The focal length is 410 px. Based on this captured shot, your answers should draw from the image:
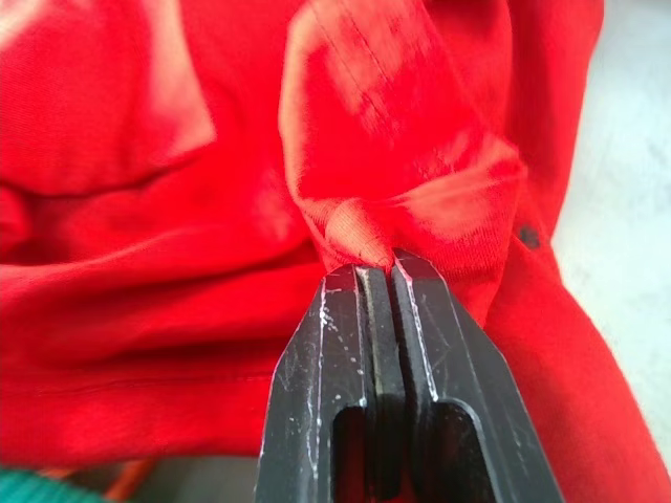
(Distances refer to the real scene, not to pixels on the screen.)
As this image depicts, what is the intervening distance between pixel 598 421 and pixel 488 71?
102 millimetres

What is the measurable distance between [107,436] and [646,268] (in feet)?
0.503

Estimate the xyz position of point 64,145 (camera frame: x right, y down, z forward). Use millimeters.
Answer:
(-74, -29, 111)

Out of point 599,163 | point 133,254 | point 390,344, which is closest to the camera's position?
point 390,344

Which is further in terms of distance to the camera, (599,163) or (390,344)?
(599,163)

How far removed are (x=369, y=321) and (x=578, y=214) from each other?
0.325ft

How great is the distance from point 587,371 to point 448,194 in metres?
0.052

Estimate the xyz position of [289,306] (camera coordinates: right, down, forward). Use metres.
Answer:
(-0.011, 0.013, 0.097)

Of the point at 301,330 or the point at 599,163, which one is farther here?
the point at 599,163

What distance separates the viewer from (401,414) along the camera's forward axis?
0.060 metres

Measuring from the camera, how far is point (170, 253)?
0.320ft

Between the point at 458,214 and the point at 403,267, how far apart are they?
0.024 metres

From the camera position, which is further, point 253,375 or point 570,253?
point 570,253

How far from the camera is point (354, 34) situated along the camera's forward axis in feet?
0.338

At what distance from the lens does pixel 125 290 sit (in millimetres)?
95

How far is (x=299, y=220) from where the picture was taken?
11.2 centimetres

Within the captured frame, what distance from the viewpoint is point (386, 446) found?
6.1 centimetres

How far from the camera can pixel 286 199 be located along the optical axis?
0.373 feet

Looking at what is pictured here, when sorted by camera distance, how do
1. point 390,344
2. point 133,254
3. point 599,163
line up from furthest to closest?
point 599,163 → point 133,254 → point 390,344

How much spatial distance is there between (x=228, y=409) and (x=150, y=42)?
0.104 meters

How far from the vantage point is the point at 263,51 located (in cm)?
12.4

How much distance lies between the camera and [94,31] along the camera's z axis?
0.113 m

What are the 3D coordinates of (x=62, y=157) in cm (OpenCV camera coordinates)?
(-7.4, -2.5, 11.0)
